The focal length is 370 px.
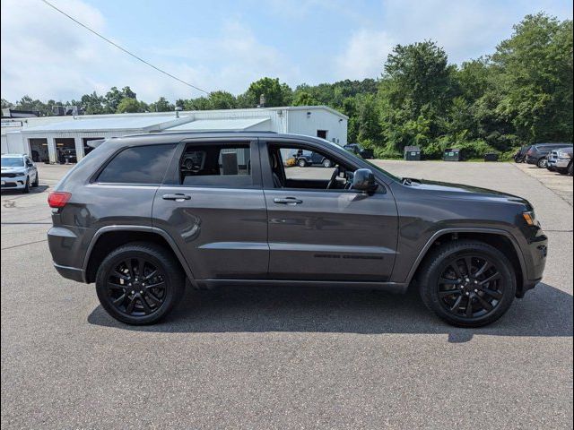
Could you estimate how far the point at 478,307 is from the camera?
3.47 meters

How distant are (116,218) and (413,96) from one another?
50.9 metres

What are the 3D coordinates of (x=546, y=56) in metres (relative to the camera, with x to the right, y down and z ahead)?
(26.10, -15.91, 37.09)

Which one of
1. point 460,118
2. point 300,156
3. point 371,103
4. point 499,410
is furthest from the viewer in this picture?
point 371,103

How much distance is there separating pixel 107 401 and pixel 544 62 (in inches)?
1865

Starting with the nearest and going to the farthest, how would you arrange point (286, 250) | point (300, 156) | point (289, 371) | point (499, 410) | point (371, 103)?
point (499, 410), point (289, 371), point (286, 250), point (300, 156), point (371, 103)

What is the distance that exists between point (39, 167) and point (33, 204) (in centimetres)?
2248

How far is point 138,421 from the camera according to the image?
2.33 metres

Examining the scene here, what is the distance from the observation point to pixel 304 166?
503 centimetres

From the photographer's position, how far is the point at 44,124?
4006cm

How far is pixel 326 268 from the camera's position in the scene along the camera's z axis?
3434mm

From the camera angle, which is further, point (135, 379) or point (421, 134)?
point (421, 134)

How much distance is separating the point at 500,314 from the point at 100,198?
3.89 m

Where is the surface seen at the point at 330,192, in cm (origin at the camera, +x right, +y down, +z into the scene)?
(41, -21, 344)

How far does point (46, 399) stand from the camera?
99.6 inches

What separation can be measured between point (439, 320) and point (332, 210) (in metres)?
1.52

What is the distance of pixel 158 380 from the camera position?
273 cm

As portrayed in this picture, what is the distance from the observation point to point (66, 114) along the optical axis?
4503 centimetres

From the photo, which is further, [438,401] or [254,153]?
[254,153]

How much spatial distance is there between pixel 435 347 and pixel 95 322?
3180mm

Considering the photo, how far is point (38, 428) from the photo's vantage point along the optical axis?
227 centimetres

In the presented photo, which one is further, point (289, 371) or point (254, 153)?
point (254, 153)

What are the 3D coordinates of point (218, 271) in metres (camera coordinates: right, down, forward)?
(-0.65, 0.54, 3.51)
